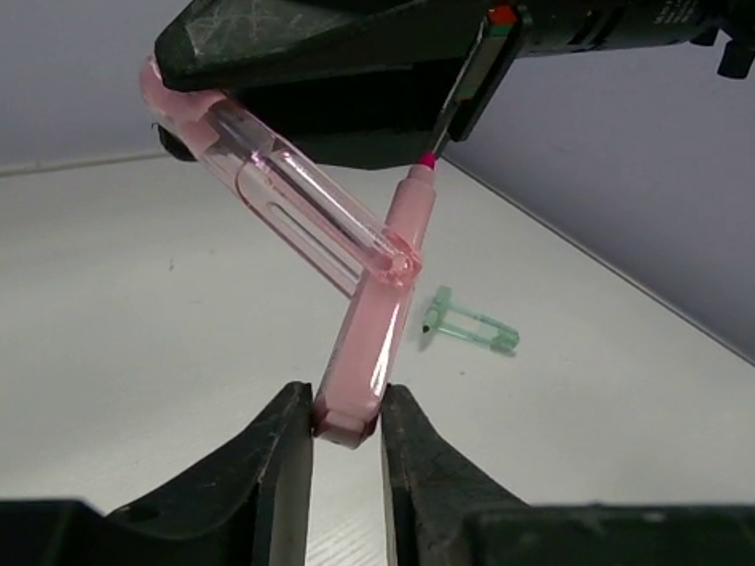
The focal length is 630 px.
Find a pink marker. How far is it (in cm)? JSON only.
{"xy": [347, 405], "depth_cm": 12.7}
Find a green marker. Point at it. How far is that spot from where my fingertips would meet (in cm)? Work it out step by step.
Where the fingertips would meet: pixel (347, 396), depth ≈ 14.9 cm
Green marker: pixel (497, 335), depth ≈ 56.2 cm
Ahead = object depth − fingertip depth = 56.2 − 14.9 = 41.3 cm
Right of the fingertips ≈ 11.9 cm
Down from the fingertips ≈ -0.9 cm
Distance = √(ahead² + right² + down²) = √(41.3² + 11.9² + (-0.9)²) = 43.0 cm
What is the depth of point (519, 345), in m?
0.57
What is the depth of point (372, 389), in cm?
12.9
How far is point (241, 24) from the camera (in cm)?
14.4
